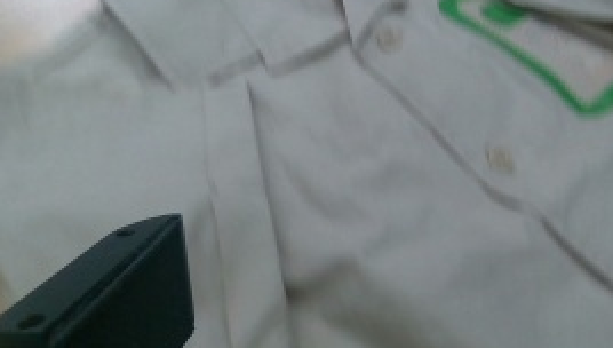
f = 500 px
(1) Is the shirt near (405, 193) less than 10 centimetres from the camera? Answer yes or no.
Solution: No.
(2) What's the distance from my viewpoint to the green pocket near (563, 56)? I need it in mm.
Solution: Looks like 254 millimetres.
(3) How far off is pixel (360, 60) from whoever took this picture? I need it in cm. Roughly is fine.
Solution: Roughly 26 centimetres.
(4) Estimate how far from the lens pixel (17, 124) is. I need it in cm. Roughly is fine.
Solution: Around 25 centimetres.
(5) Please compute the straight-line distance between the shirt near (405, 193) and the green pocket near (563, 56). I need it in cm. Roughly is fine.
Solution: About 13 centimetres.
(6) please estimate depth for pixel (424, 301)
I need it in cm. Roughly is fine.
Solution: Around 18 centimetres.
